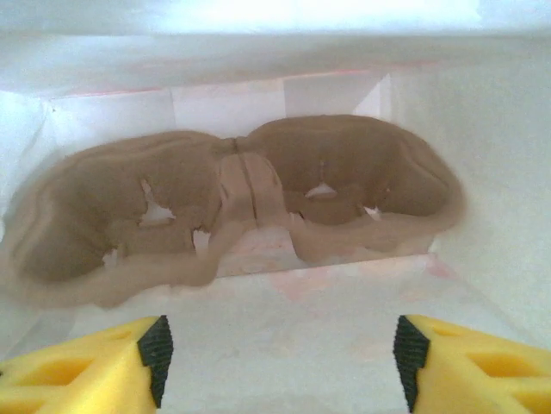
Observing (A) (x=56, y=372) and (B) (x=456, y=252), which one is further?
(B) (x=456, y=252)

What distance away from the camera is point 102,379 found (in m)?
0.06

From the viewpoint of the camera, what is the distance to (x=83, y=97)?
0.23m

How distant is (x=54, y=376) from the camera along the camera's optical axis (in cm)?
7.1

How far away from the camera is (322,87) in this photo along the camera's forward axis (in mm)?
277

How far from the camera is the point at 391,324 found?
269mm

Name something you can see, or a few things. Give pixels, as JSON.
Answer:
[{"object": "pulp carrier", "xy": [103, 216]}]

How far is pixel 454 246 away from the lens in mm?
292

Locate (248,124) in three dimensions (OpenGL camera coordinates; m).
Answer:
(-0.021, 0.063, -0.263)

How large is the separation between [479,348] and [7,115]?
274 mm

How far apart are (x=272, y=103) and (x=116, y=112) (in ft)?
0.38

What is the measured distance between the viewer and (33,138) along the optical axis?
0.726 feet

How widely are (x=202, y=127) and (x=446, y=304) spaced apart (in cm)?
24.7

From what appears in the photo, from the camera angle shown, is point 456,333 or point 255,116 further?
point 255,116

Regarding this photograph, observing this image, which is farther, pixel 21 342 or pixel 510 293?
pixel 510 293

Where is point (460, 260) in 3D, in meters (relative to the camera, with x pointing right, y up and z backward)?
(0.160, -0.047, -0.293)

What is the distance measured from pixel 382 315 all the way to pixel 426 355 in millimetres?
204

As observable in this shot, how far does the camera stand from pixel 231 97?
10.16 inches
